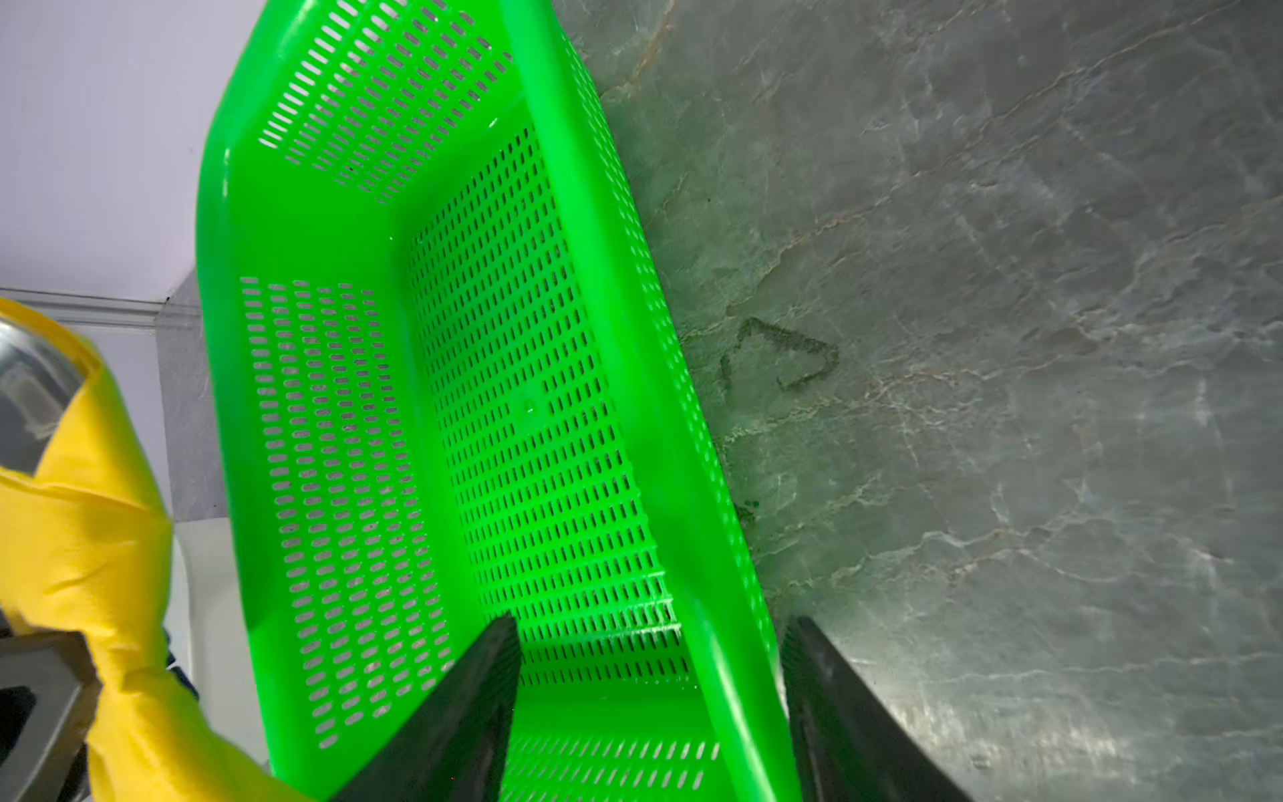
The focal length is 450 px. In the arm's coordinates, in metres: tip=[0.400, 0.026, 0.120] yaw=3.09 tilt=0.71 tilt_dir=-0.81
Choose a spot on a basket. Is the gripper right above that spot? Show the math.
Basket: at (470, 458)
Spot straight below the gripper: (781, 517)
Error right in the image ≈ -0.189 m
Error up in the image ≈ 0.009 m
Image right, in the arm's axes = (cos(yaw), sin(yaw)) = (cos(3.09), sin(3.09)) = (-0.999, 0.052)
Image up, in the arm's axes = (-sin(yaw), cos(yaw)) = (-0.052, -0.999)
Move = error right × image right + error up × image up = -0.189 × (-0.999, 0.052) + 0.009 × (-0.052, -0.999) = (0.188, -0.019) m
Goal = tip + move = (0.400, 0.026) + (0.188, -0.019) = (0.588, 0.007) m
Distance to move = √(0.188² + (-0.019)²) = 0.189 m
Lined up (within 0.02 m)? 0.189 ≥ 0.02, so no
